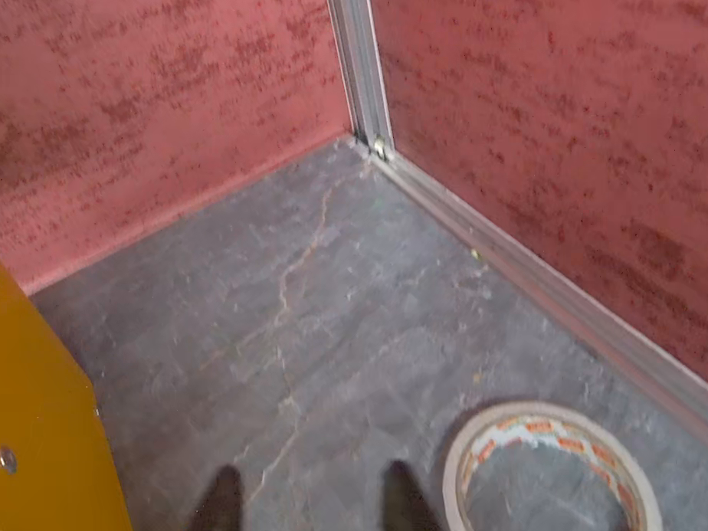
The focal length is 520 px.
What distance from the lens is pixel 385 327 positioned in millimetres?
384

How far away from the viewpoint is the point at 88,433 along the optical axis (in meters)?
0.32

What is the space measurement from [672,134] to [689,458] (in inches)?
6.29

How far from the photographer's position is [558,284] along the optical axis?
0.39m

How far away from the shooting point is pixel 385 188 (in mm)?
492

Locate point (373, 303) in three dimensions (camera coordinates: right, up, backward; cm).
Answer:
(1.3, -2.4, -40.0)

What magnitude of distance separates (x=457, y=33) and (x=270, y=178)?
230mm

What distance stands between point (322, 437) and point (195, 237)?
0.791 feet

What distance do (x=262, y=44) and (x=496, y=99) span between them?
0.24 m

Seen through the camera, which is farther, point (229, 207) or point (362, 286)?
point (229, 207)

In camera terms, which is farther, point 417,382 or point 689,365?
point 689,365

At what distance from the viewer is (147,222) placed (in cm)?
53.4

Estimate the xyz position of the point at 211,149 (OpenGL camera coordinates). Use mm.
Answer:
(-152, 116, -526)

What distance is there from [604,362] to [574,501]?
0.283 feet

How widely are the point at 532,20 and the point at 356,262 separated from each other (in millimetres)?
212

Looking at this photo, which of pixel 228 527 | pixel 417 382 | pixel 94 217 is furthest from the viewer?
pixel 94 217

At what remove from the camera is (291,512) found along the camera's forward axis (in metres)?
0.31

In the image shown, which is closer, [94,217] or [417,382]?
[417,382]

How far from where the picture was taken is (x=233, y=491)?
0.09 metres

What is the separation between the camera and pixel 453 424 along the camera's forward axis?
1.070 feet

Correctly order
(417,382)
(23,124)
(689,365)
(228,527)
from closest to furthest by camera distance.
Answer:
(228,527), (417,382), (689,365), (23,124)

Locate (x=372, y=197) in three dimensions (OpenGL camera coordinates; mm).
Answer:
(15, 62, -486)

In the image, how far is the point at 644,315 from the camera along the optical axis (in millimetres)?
395
